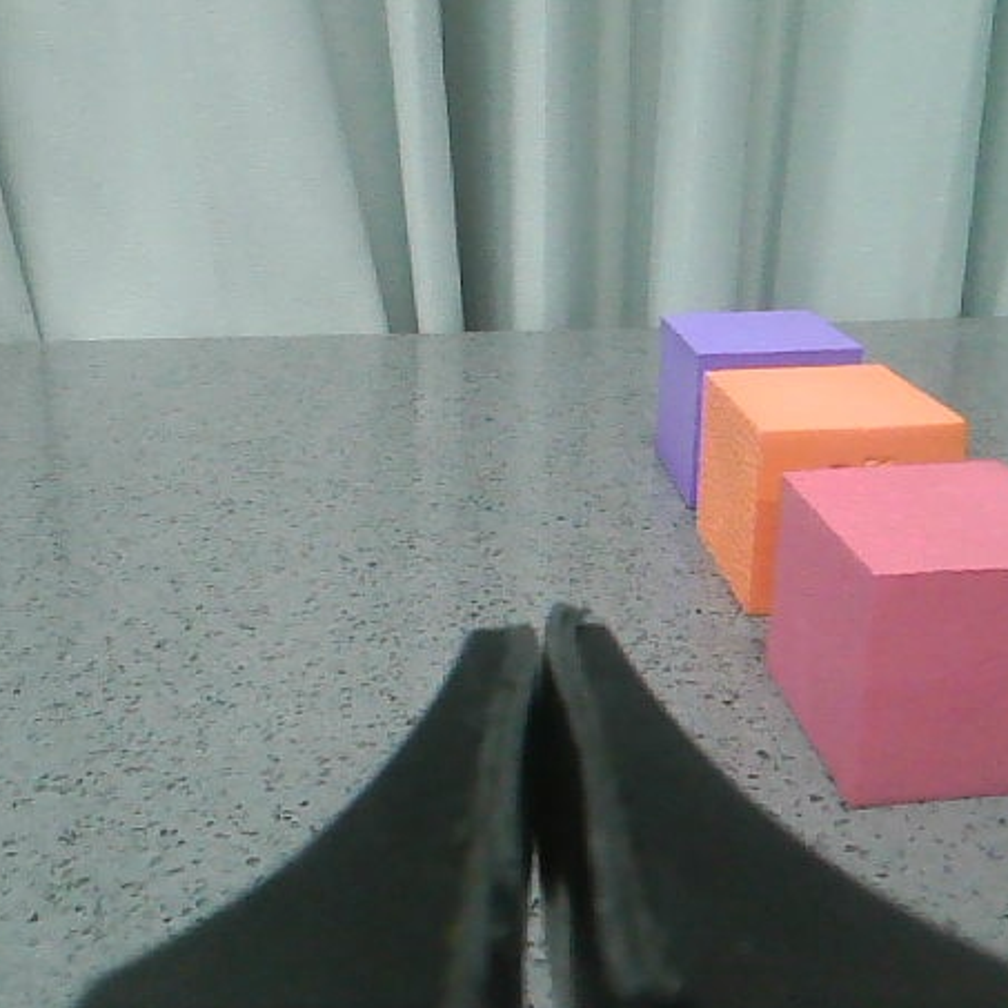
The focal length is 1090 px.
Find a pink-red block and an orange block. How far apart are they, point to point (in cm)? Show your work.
Pink-red block: at (946, 633), depth ≈ 23.4 cm
Orange block: at (773, 421), depth ≈ 31.6 cm
Offset in the image plane ≈ 5.0 cm
Depth offset = 31.6 - 23.4 = 8.2 cm
Distance = sqrt(offset in the image plane^2 + depth offset^2) = sqrt(5.0^2 + 8.2^2) = 9.6 cm
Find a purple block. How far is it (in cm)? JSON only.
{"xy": [704, 343], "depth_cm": 39.6}
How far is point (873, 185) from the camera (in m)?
0.655
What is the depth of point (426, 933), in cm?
6.3
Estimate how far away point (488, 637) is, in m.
0.115
